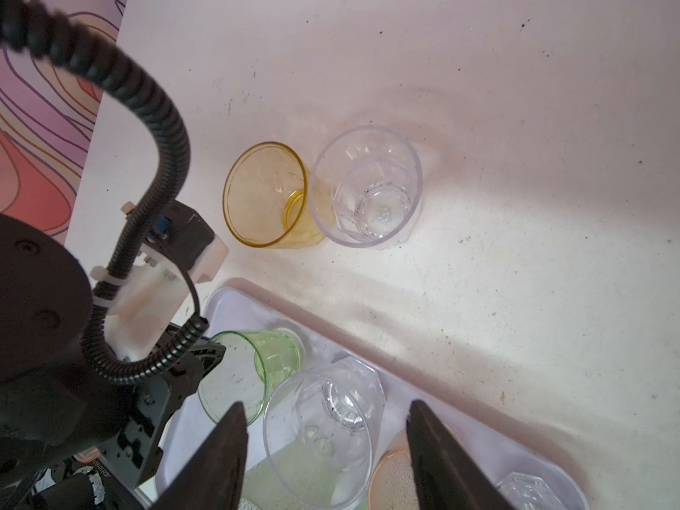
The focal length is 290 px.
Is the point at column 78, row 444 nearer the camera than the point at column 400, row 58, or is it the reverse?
point at column 78, row 444

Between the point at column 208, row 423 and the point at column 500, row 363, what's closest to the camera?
point at column 500, row 363

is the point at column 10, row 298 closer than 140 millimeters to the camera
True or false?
True.

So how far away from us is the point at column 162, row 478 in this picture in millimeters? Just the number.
353

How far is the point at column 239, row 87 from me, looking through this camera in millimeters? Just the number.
376

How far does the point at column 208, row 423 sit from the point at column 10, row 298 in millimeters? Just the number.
308

